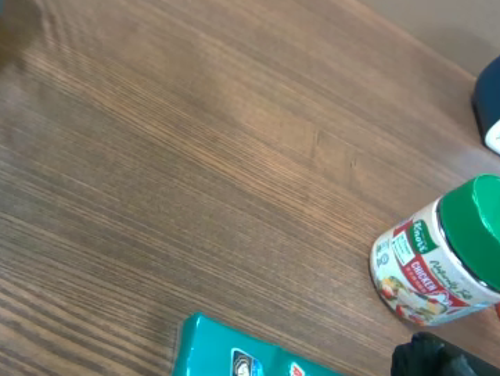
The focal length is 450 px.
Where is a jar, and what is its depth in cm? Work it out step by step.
Pixel: (472, 251)
Edge pixels: (436, 201), (488, 304)
Size in pixels = sqrt((488 - 436)^2 + (304 - 201)^2) = 115 px
True size: about 6.2 cm
Distance = focal length * true size / size in pixels = 450 * 6.2 / 115 = 24.3 cm
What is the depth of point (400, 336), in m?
0.28
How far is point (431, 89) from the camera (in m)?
0.50
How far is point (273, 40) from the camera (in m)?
0.42
